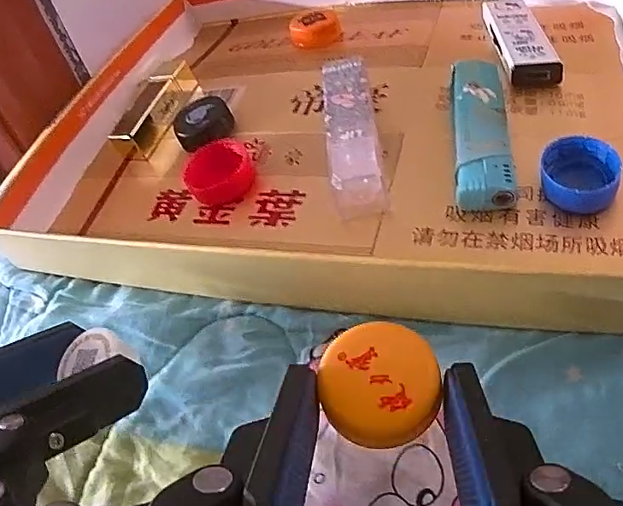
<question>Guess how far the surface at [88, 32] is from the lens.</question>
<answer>38.6 centimeters</answer>
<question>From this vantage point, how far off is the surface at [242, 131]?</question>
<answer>25.4 centimeters</answer>
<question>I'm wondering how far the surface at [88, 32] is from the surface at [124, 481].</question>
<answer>36.7 centimeters</answer>
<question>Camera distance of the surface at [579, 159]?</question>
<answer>17.7 centimeters</answer>
